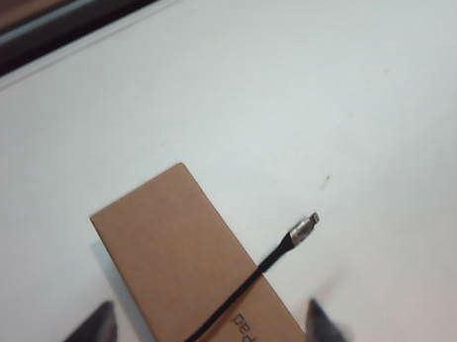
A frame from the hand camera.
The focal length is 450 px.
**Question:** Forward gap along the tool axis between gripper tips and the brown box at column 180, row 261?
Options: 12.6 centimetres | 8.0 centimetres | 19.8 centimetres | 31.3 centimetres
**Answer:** 12.6 centimetres

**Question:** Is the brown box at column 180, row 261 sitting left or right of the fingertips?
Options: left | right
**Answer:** left

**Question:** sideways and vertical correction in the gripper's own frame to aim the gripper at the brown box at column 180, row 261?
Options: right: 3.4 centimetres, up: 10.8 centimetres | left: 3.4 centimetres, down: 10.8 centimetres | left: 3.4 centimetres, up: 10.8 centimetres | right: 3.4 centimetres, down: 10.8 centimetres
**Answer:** left: 3.4 centimetres, down: 10.8 centimetres

